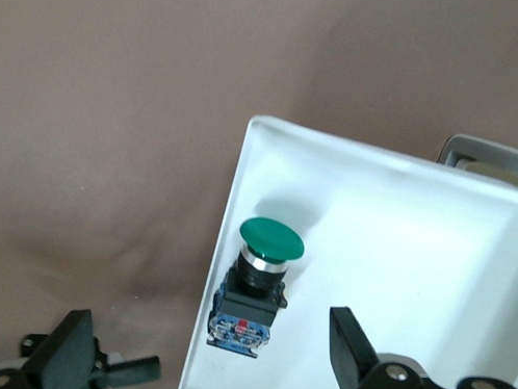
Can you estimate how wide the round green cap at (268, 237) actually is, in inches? roughly 1.5 in
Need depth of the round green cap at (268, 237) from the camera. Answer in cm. roughly 23.5 cm
